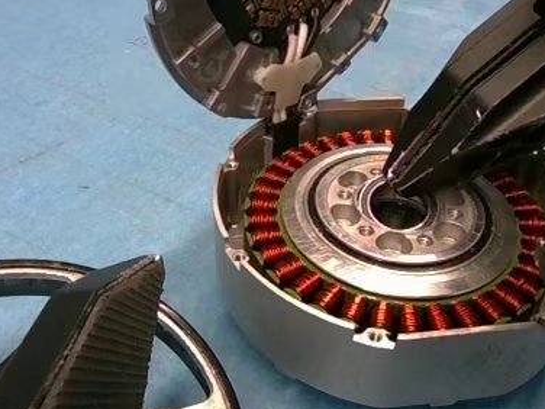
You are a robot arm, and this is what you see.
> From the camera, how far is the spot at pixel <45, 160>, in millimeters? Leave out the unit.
200
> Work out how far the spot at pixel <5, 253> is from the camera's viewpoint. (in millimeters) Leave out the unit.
170
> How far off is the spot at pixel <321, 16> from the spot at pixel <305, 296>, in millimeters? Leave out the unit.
81
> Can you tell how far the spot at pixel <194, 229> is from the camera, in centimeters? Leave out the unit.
17.9
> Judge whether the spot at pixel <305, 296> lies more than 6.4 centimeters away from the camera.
yep
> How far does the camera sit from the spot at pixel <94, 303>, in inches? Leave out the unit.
3.1
